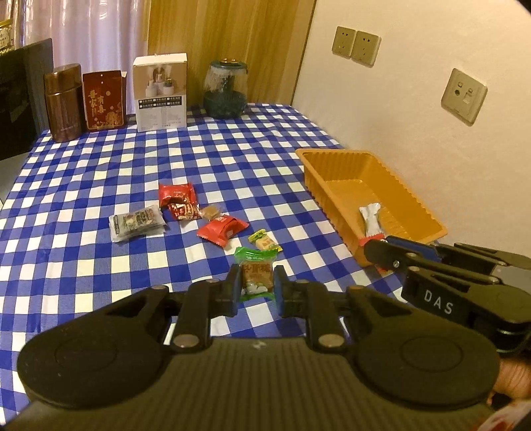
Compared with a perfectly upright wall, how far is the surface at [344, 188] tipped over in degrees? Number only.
88
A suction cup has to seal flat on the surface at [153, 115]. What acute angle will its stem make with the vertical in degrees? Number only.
89
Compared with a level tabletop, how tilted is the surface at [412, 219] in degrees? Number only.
78
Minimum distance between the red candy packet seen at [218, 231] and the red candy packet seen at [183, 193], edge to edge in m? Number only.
0.056
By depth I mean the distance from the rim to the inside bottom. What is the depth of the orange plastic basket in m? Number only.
0.065
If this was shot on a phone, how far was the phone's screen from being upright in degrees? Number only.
43
